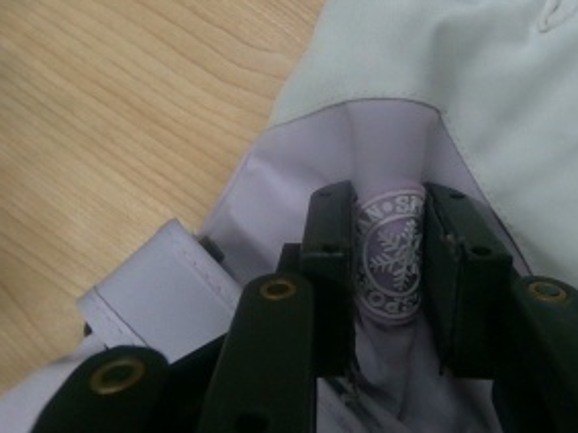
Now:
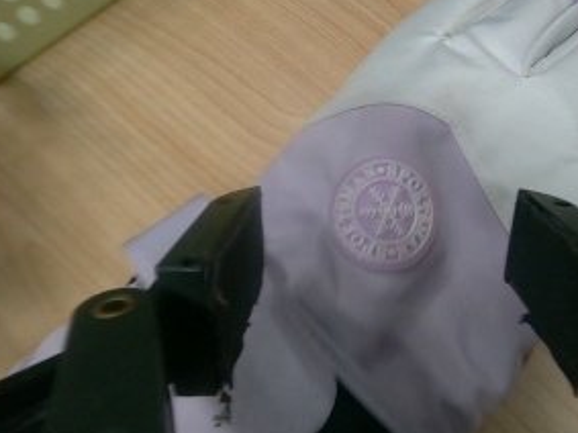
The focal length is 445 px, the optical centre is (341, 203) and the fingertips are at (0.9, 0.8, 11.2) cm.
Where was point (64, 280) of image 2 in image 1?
[30, 281]
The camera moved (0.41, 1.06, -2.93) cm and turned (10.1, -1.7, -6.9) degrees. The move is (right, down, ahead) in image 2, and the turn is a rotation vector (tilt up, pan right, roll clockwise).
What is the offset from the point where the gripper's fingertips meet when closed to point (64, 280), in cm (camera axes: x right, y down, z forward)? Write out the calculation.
Match in image 1: (30, 281)
Lens distortion: small
With the camera's turn undone = (30, 281) rotated by (-10.1, 1.7, 6.9) degrees = (25, 324)
Disparity in y = 324 - 280 = 44 px
Pixels from centre = 324 - 203 = 121 px
Depth = (focal length * move down - pixels from centre * move ahead) / disparity = (445 * 1.06 - 121 * (-2.93)) / 44 = (471.7 - (-354.53)) / 44 = 826.23 / 44 = 18.8 cm
Right of the camera = (x - centre x) * depth / focal length = (64 - 341) * 18.8 / 445 = -11.7 cm
Down from the camera = (y - centre y) * depth / focal length = (280 - 203) * 18.8 / 445 = 3.3 cm
From the fingertips = (right, down, depth) - fingertips = (-11.7, 3.3, 18.8) - (0.9, 0.8, 11.2) = (-12.6, 2.5, 7.6) cm
Between the fingers? no
